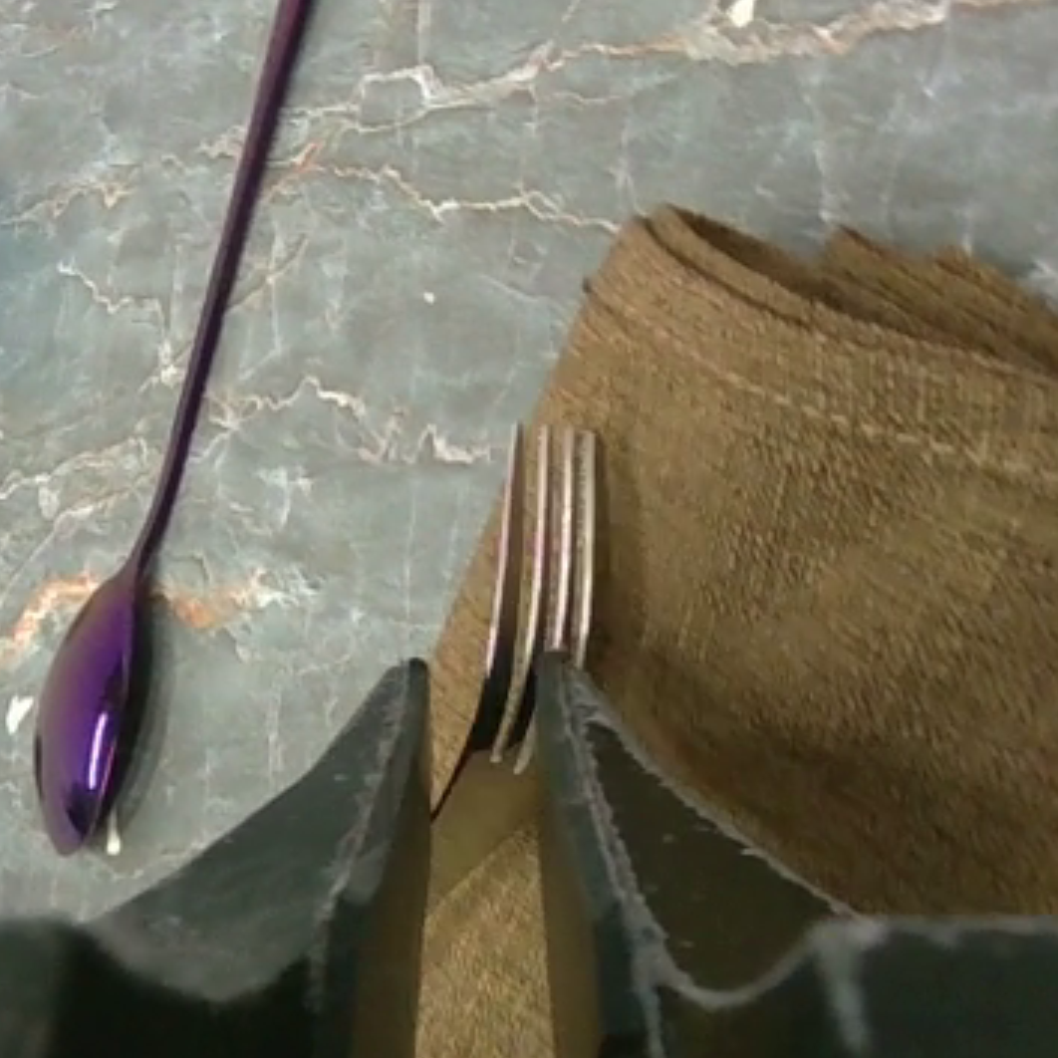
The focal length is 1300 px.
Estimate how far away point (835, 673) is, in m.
0.128
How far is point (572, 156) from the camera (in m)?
0.202
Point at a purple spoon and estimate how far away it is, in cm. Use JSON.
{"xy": [85, 709], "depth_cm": 24.8}
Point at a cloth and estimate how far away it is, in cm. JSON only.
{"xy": [963, 569], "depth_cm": 11.9}
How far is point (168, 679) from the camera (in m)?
0.248
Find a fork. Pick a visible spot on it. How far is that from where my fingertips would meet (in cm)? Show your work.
Where the fingertips would meet: pixel (482, 682), depth ≈ 15.0 cm
Fork: pixel (551, 494), depth ≈ 15.1 cm
Forward = object depth - fingertip depth = 15.1 - 15.0 = 0.1 cm
Right of the fingertips ≈ 0.8 cm
Down from the fingertips ≈ -2.2 cm
Total distance = √(forward² + right² + down²) = √(0.1² + 0.8² + (-2.2)²) = 2.3 cm
